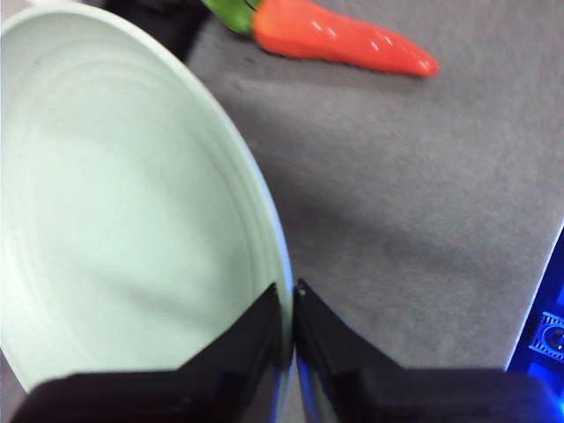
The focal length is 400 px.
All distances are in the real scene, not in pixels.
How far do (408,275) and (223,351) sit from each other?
207 mm

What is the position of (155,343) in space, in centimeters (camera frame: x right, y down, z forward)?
(-5.9, 5.8, 17.9)

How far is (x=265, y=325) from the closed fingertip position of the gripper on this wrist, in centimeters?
3.5

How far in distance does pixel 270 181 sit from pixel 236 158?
0.665 ft

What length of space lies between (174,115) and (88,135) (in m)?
0.051

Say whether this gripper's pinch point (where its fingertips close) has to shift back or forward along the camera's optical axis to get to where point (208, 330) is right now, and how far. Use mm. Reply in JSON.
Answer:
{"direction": "forward", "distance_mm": 30}

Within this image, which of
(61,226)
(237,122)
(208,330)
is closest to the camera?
(208,330)

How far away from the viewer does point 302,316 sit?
103mm

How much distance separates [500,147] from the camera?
10.47 inches

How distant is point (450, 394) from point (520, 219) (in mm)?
236

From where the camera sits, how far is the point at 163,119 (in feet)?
0.465

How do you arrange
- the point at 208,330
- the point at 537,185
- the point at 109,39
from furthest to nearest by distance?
the point at 537,185
the point at 208,330
the point at 109,39

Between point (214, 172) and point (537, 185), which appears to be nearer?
point (214, 172)

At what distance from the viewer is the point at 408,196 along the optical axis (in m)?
0.279

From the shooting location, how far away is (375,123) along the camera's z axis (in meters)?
0.299

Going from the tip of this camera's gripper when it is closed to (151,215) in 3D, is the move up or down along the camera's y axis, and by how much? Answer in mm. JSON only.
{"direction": "up", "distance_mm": 26}

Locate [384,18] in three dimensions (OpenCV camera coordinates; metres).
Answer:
(0.075, -0.151, 0.315)

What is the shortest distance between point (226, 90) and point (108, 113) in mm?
210

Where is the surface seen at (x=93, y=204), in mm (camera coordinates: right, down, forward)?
(-86, -3, 178)

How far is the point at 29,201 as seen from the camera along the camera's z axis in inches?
7.60

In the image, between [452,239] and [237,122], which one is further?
[237,122]

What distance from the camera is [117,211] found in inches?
6.78

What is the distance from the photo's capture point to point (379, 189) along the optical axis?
0.287 metres

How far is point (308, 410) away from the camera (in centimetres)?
10.0

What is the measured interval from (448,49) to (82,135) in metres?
0.252

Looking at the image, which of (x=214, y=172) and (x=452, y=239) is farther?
(x=452, y=239)

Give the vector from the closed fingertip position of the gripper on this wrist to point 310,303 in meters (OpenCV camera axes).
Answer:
(0.006, -0.002, -0.022)
